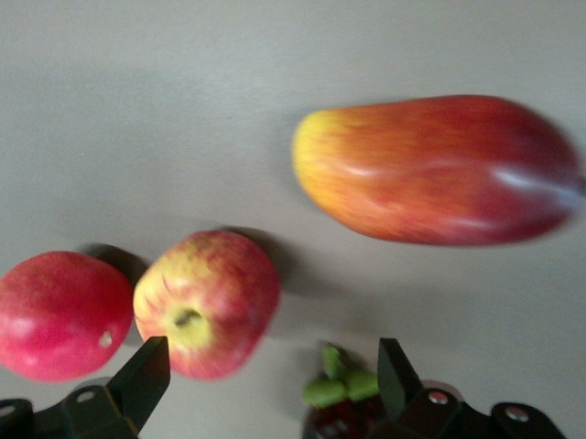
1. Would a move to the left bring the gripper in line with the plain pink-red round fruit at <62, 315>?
Yes
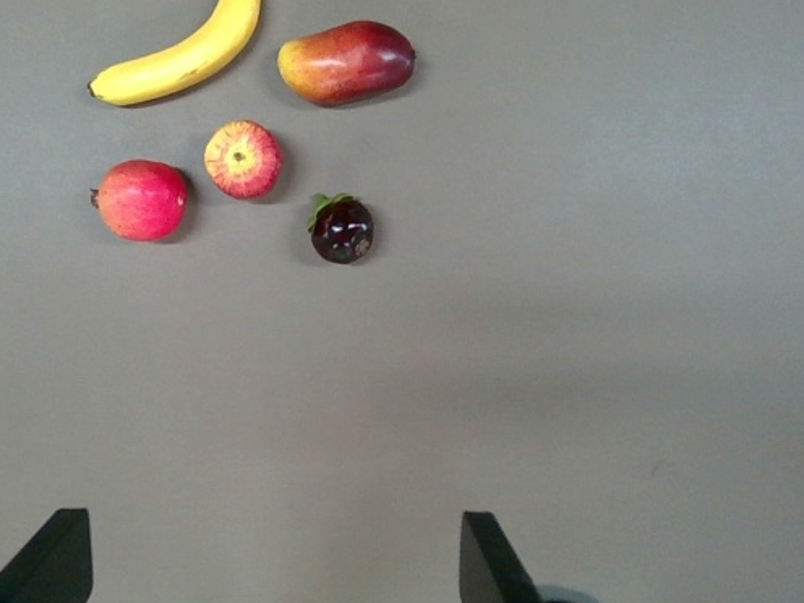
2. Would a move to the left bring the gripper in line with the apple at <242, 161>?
Yes
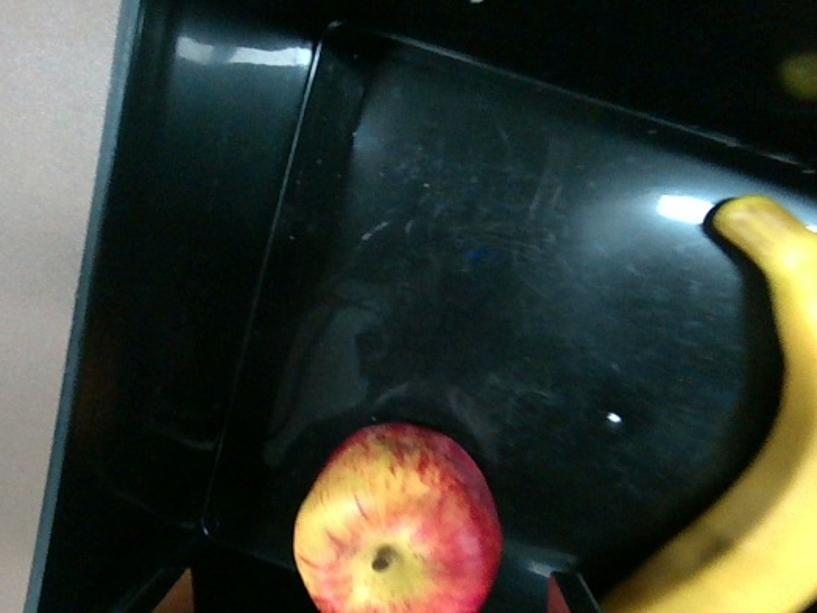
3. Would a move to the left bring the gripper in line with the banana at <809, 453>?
No
